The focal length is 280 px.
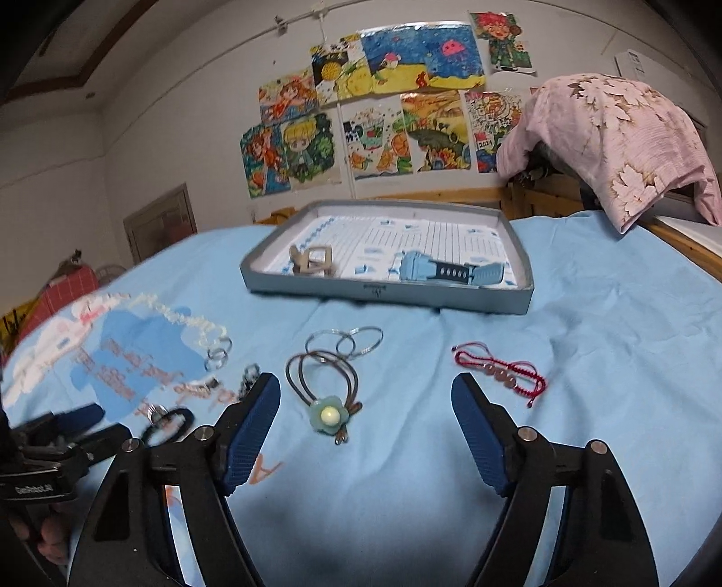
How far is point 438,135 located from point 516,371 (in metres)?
1.14

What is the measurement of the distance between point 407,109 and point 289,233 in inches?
36.54

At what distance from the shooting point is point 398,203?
1.559 ft

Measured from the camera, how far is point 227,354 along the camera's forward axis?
258 mm

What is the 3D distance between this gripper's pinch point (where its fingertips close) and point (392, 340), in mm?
119

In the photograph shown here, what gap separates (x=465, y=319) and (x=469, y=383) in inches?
6.70

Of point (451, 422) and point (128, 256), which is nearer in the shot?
point (451, 422)

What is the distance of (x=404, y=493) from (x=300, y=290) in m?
0.25

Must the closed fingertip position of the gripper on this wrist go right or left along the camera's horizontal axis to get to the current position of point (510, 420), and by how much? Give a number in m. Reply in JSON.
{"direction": "right", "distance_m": 0.046}

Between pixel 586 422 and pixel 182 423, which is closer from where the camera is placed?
pixel 586 422

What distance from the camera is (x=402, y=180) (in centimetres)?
111.4

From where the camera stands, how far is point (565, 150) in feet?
1.31

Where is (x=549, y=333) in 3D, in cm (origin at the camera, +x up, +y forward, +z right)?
(-2.3, 19.7, 15.8)

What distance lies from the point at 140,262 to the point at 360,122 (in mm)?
2007

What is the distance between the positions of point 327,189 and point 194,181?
0.87 metres

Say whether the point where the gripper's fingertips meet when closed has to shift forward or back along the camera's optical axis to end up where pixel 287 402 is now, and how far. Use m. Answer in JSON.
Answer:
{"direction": "forward", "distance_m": 0.059}

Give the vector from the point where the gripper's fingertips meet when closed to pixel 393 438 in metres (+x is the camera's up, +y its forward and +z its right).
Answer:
(-0.041, 0.021, 0.017)

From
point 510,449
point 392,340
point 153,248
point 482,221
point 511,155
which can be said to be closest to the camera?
point 510,449

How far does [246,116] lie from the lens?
3.593ft

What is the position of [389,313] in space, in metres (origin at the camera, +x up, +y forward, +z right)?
(-0.008, 0.284, 0.027)

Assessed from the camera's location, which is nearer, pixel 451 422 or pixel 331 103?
pixel 451 422

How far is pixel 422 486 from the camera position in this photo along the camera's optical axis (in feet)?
0.39

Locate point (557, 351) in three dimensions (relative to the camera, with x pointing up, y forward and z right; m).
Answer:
(-0.035, 0.172, 0.146)

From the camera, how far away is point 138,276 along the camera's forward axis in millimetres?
417

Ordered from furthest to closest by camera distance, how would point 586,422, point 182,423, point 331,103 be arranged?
point 331,103, point 182,423, point 586,422

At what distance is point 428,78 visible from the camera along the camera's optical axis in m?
0.87

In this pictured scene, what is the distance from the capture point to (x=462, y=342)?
0.725ft
